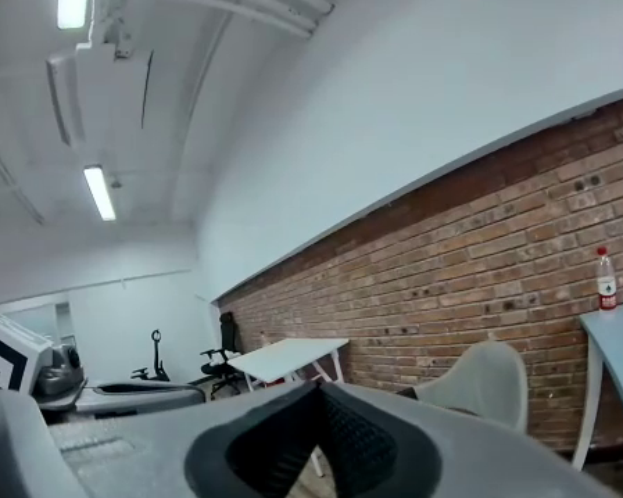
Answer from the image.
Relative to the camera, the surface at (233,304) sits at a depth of 2.9 m.
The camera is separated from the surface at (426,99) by 0.7 m.
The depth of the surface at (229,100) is 1.8 m.
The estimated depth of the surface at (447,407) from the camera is 0.6 m.
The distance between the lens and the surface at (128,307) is 2.7 m.
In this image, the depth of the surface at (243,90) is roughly 1.8 m.
